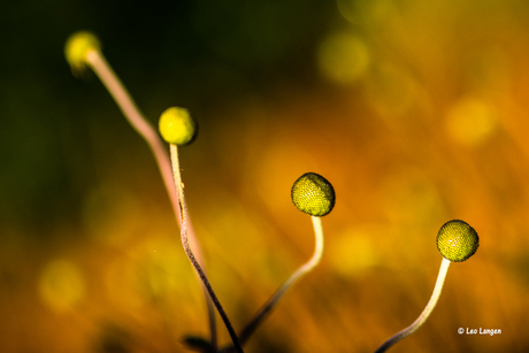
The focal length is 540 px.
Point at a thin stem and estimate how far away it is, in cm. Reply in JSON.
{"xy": [153, 146], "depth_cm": 14.2}
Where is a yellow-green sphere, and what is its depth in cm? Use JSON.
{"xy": [313, 194], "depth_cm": 10.4}
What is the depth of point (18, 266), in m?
0.208
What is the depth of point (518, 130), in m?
0.183
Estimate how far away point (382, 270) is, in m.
0.176
